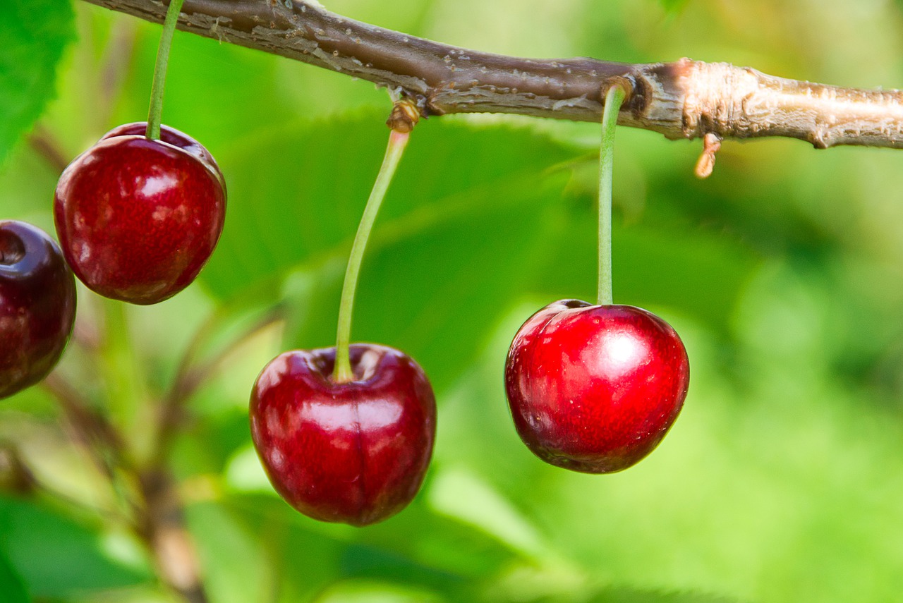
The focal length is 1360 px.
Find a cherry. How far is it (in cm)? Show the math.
Pixel: (344, 432)
Edges: (252, 402), (429, 460)
Span in pixels = √((429 - 252)² + (460 - 402)²) = 186 px
Real span ≈ 2.4 cm
Depth = focal length · real span / span in pixels = 1360 · 2.4 / 186 = 17.5 cm
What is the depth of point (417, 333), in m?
0.253
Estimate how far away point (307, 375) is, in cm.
17.6
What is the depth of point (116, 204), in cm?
16.0
